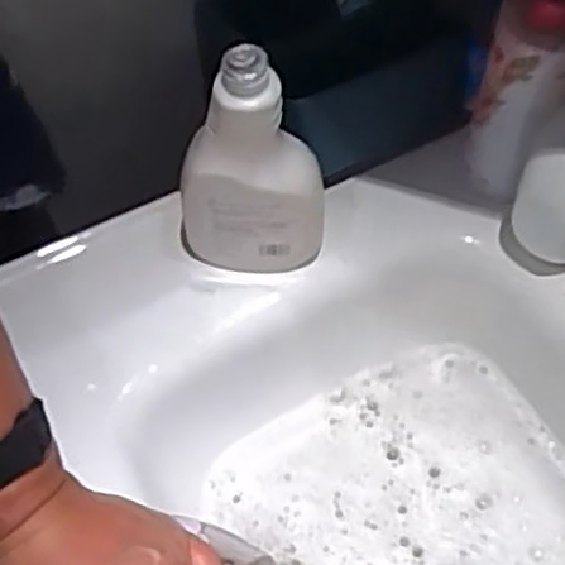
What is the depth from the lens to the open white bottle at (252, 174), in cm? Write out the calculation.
Edges: (252, 44), (252, 274)
Real size across the line of sight ≈ 14.8 cm
Size in pixels = 274 - 44 = 230 px
Focal length ≈ 880 px
Depth = focal length · real size / size in pixels = 880 · 14.8 / 230 = 56.6 cm
